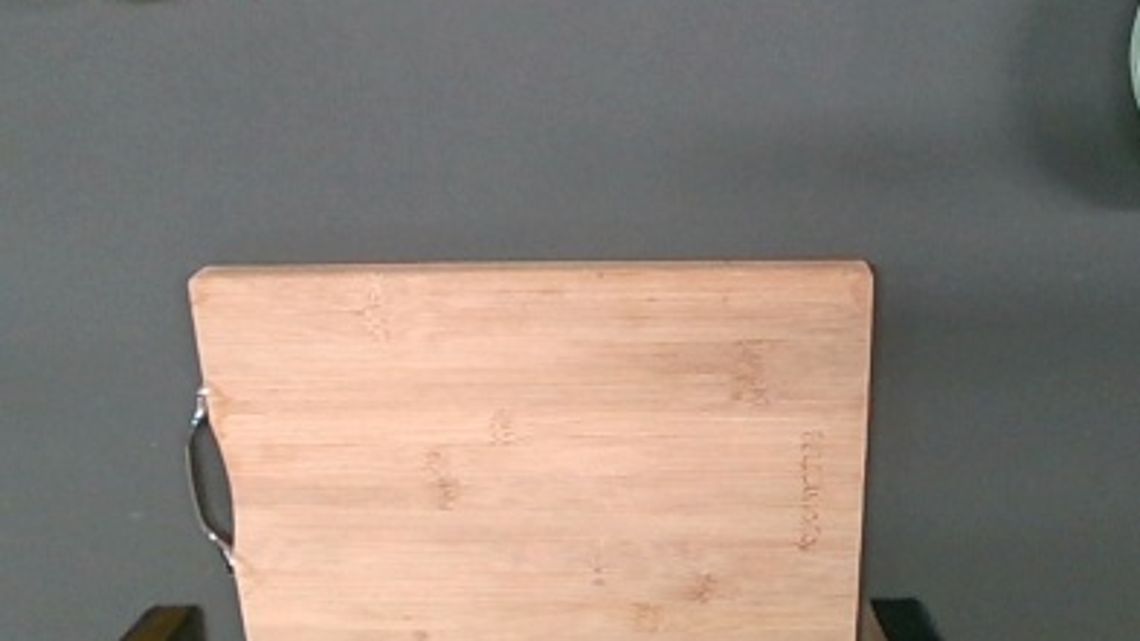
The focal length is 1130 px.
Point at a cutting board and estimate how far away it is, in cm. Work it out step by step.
Location: (540, 471)
Endpoints: (230, 474), (862, 474)
Size in the image = 862 − 230 = 632 px
True size ≈ 32.4 cm
Distance = focal length × true size ÷ size in the image = 1130 × 32.4 ÷ 632 = 57.9 cm
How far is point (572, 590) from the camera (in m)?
0.590
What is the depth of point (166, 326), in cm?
57.1
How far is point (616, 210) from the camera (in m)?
0.539
